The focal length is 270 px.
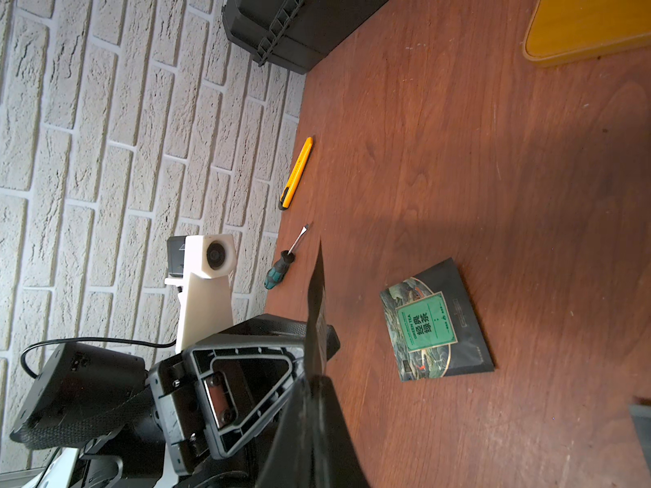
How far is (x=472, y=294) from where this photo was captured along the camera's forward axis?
0.217m

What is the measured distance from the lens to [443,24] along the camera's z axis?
0.921 ft

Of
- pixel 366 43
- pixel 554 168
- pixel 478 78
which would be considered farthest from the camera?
pixel 366 43

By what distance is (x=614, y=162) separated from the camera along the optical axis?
159 mm

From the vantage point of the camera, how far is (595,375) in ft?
0.509

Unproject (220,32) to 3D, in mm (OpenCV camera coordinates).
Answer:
(-220, -413, 557)

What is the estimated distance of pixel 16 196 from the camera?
1.436ft

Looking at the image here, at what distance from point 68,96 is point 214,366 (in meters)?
0.579

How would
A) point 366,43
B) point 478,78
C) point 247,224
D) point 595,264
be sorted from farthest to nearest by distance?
point 247,224, point 366,43, point 478,78, point 595,264

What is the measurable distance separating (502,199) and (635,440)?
13.8cm

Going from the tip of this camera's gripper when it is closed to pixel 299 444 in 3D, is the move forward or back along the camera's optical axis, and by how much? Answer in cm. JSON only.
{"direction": "back", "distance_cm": 3.0}

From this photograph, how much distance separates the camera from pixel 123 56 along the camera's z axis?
0.483 meters

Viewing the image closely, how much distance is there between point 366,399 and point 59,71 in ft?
2.231

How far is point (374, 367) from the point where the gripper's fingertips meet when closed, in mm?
221

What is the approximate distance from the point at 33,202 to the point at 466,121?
663 mm

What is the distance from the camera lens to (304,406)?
7.9 cm

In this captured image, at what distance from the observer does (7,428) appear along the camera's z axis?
476 millimetres

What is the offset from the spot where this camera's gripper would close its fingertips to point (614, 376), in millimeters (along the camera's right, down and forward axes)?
(152, 14, 53)

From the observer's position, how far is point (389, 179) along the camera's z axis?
31.9 cm

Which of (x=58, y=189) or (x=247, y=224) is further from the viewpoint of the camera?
(x=247, y=224)

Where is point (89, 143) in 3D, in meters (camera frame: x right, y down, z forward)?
(-0.432, -0.171, 0.478)

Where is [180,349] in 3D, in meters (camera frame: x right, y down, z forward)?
(-0.092, 0.062, 0.169)

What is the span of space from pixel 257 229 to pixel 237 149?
0.177m

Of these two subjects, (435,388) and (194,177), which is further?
(194,177)

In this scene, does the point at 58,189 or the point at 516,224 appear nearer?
the point at 516,224

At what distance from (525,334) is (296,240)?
1.282 ft

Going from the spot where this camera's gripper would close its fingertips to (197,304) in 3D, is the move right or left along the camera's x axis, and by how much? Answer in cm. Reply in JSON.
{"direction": "left", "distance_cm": 7.9}
